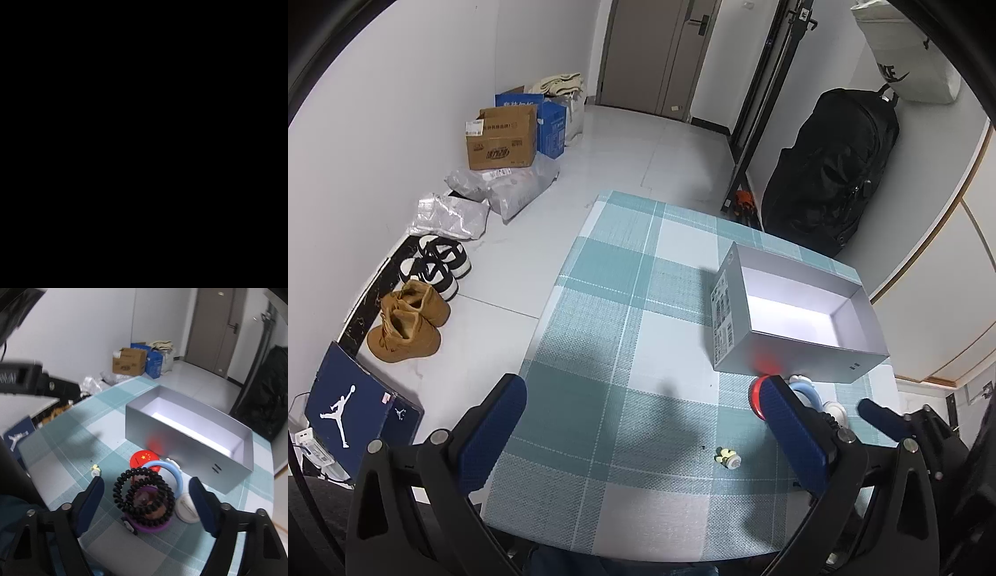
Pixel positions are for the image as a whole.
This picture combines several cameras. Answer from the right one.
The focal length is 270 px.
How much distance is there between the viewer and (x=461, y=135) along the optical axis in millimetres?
741

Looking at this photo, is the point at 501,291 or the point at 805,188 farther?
the point at 501,291

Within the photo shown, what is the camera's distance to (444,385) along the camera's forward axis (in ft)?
1.715

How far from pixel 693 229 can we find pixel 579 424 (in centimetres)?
26.1

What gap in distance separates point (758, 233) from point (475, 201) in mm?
946

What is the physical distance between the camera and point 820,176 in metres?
0.407

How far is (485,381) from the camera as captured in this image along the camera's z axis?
56.1 centimetres

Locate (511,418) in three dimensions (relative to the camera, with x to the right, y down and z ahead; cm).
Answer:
(-4.8, 4.3, 8.7)

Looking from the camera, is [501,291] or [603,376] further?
[501,291]

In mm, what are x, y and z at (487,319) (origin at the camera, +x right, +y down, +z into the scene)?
(-418, 45, 656)

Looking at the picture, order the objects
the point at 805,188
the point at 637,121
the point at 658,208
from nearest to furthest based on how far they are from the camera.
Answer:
1. the point at 658,208
2. the point at 805,188
3. the point at 637,121

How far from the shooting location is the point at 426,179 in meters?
0.663

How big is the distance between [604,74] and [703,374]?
2.592 m

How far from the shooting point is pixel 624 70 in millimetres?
1714

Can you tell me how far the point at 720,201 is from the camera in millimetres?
1233

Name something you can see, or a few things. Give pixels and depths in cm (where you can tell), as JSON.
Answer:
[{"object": "blue shoebox lid", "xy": [355, 421]}, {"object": "cardboard carton", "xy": [503, 140], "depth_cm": 77.7}, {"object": "red badge", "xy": [754, 394]}, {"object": "silver box", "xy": [724, 319], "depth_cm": 22.1}, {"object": "charm", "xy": [728, 459], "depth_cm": 16.5}]

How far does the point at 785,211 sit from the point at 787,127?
634 millimetres

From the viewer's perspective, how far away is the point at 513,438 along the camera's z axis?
15.4cm
